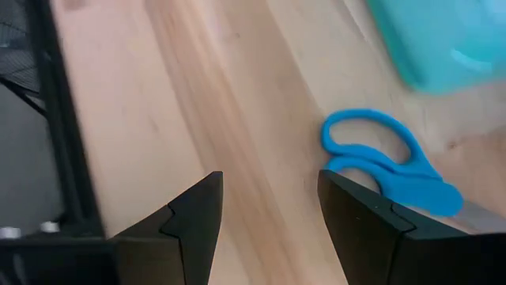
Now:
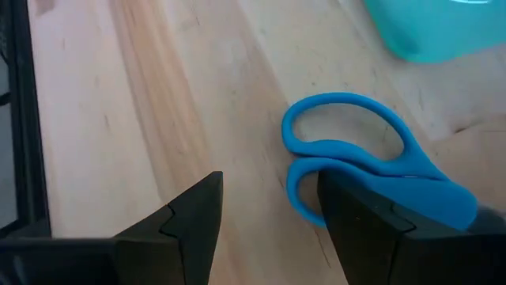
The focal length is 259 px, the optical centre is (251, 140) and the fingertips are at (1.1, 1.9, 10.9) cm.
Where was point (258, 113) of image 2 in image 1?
[297, 120]
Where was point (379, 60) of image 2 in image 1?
[394, 87]
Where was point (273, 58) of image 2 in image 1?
[309, 76]
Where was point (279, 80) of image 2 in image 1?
[314, 94]
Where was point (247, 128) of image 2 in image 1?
[288, 132]
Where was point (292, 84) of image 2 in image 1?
[326, 98]
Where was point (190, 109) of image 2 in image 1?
[236, 115]
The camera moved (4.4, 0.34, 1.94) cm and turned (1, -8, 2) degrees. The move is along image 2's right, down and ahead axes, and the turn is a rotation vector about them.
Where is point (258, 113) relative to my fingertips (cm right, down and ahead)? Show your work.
Same point in image 1: (297, 120)
Lens distortion: small
With the camera's turn undone = (297, 120) rotated by (-1, 8, -2) degrees = (335, 122)
Disparity in x = 335 − 258 = 77 px
Pixels from centre = 335 − 251 = 84 px
Depth = (focal length × move right − pixels from centre × move ahead) ÷ disparity = (259 × 4.4 − 84 × 1.94) ÷ 77 = (1139.6 − 162.96) ÷ 77 = 976.64 ÷ 77 = 12.7 cm
Right of the camera = (x − centre x) × depth ÷ focal length = (258 − 251) × 12.7 ÷ 259 = 0.3 cm
Down from the camera = (y − centre y) × depth ÷ focal length = (113 − 140) × 12.7 ÷ 259 = -1.3 cm
From the fingertips = (right, down, depth) − fingertips = (0.3, -1.3, 12.7) − (1.1, 1.9, 10.9) = (-0.8, -3.2, 1.8) cm
Would closing now pinch that exact spot? no
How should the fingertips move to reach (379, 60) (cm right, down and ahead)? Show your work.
Same point in image 1: (394, 87)
Lens distortion: small
With the camera's turn undone = (394, 87) rotated by (-1, 8, -2) degrees = (443, 81)
Disparity in x = 443 − 379 = 64 px
Pixels from centre = 443 − 251 = 192 px
Depth = (focal length × move right − pixels from centre × move ahead) ÷ disparity = (259 × 4.4 − 192 × 1.94) ÷ 64 = (1139.6 − 372.48) ÷ 64 = 767.12 ÷ 64 = 12.0 cm
Right of the camera = (x − centre x) × depth ÷ focal length = (379 − 251) × 12.0 ÷ 259 = 5.9 cm
Down from the camera = (y − centre y) × depth ÷ focal length = (60 − 140) × 12.0 ÷ 259 = -3.7 cm
From the fingertips = (right, down, depth) − fingertips = (5.9, -3.7, 12.0) − (1.1, 1.9, 10.9) = (4.8, -5.6, 1.1) cm
Would closing now pinch that exact spot? no
